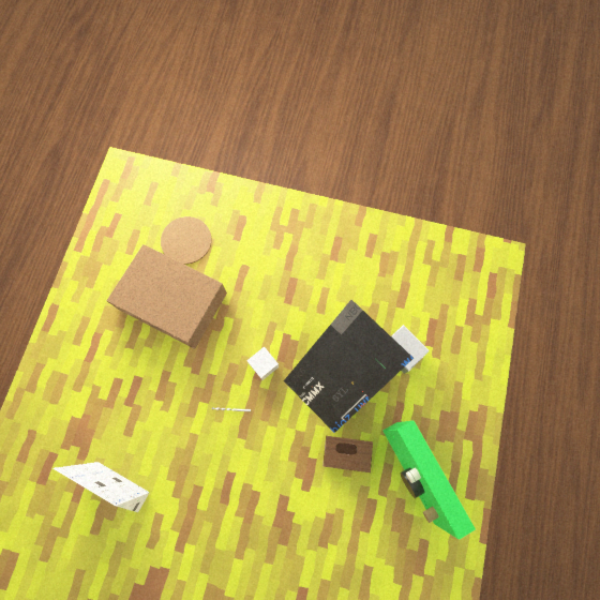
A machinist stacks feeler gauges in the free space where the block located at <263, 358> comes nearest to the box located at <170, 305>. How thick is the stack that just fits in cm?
9.1

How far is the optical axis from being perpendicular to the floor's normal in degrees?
74

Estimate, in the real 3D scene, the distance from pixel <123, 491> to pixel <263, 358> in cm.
27.0

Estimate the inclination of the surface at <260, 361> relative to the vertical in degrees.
90

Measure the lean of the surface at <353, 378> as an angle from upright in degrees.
42

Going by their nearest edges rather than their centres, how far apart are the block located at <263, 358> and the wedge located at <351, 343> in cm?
2.1

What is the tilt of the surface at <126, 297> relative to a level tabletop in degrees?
0

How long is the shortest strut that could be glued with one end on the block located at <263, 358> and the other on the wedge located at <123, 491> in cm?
23.9

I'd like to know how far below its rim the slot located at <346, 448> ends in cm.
1.3

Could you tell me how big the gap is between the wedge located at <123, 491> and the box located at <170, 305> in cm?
22.0

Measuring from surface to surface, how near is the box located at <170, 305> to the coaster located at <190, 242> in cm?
0.8

